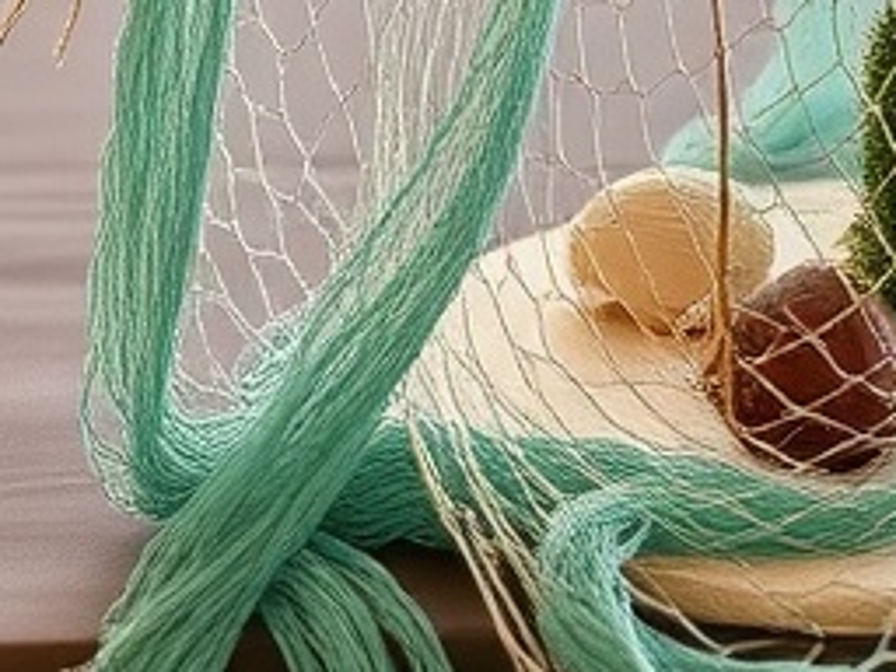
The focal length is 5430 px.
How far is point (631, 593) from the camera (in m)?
2.100
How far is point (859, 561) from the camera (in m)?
2.114
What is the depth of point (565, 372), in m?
2.248
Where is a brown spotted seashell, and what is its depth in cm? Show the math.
Location: (817, 369)
Opposite edges: (733, 306), (890, 442)
Span in pixels = sqrt((890 - 733)**2 + (442 - 306)**2) = 208 px
Actual span ~ 8.3 cm
Depth = focal length * actual span / span in pixels = 5430 * 8.3 / 208 = 216.7 cm
